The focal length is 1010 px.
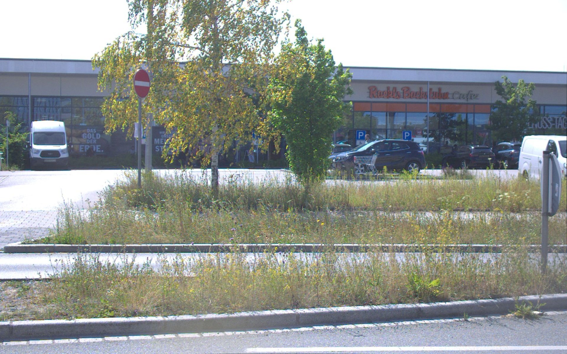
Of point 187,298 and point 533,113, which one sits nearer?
point 187,298

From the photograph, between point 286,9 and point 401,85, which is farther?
point 401,85

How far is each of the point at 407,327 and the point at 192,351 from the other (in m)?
1.85

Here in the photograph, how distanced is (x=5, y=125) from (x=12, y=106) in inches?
52.3

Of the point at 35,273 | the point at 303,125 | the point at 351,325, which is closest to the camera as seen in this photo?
the point at 351,325

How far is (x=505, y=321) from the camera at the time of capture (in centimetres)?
842

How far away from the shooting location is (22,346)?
7170mm

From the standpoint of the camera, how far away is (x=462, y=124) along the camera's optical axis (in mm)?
76634

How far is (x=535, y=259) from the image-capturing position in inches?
371

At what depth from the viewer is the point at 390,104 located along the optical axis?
7059 centimetres

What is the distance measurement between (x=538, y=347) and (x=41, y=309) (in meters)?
3.92

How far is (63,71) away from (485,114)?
29602 mm

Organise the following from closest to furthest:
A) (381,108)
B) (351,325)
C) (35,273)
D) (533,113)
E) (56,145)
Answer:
(351,325), (35,273), (56,145), (533,113), (381,108)

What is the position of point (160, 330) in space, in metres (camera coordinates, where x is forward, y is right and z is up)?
(7.48, -0.90, -1.15)

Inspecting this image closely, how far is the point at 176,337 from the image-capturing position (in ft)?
24.6

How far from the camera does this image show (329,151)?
27.9m

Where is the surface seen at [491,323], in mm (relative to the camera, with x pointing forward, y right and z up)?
(8210, 1703, -1214)

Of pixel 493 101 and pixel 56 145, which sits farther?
pixel 493 101

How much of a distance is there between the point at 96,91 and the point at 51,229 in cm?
5125

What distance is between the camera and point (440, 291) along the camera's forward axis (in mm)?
8635

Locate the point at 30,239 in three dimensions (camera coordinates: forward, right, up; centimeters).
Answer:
(1490, -369, -97)

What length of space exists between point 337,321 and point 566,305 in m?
2.20

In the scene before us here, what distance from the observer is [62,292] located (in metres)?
8.97
